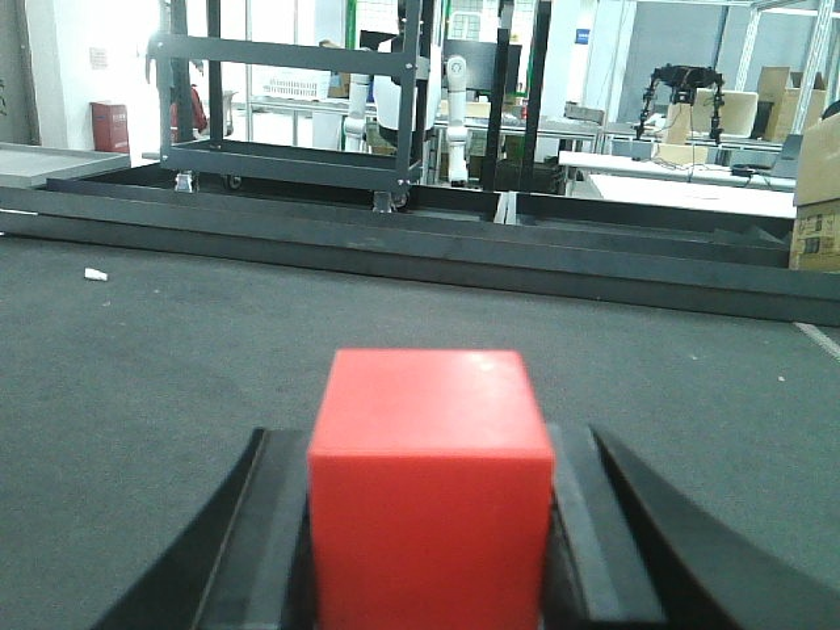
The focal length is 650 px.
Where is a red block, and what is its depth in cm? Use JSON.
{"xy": [433, 453], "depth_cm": 8.6}
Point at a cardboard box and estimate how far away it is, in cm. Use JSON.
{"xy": [815, 246], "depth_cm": 97.1}
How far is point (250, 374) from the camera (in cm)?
66.4
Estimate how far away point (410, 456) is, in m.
0.086
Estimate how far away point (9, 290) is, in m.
0.842
